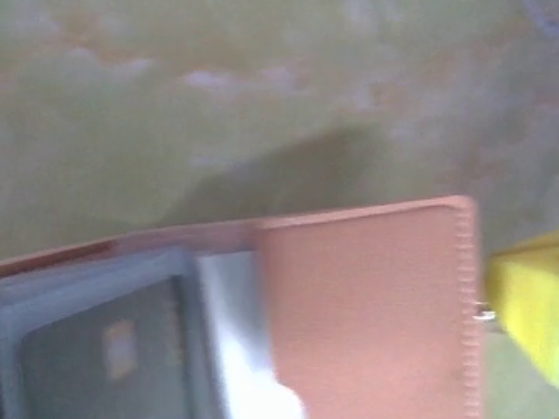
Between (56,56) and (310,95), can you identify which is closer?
(56,56)

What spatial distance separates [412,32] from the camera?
0.677ft

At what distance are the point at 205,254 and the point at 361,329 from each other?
46mm

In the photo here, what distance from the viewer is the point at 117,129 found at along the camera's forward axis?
0.500 ft

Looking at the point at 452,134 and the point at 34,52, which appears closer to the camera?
the point at 34,52

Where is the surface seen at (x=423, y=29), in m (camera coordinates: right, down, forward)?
(0.048, -0.061, 0.209)

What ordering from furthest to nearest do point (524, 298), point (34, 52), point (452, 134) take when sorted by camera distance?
point (452, 134), point (524, 298), point (34, 52)

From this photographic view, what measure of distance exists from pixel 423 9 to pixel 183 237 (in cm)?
12.2

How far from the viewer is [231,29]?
0.560 ft

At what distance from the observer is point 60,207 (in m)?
0.144

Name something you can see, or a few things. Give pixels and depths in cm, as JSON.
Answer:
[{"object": "card holder", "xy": [375, 372], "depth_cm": 15.8}]

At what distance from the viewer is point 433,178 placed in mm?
209

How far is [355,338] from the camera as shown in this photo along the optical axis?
15.6 centimetres

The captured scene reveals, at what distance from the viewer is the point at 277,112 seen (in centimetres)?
17.8

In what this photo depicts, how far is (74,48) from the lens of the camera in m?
0.148

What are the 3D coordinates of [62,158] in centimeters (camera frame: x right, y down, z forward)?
(-5.4, -1.2, 14.5)

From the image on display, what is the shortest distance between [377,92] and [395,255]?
64 millimetres

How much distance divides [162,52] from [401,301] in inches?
3.57
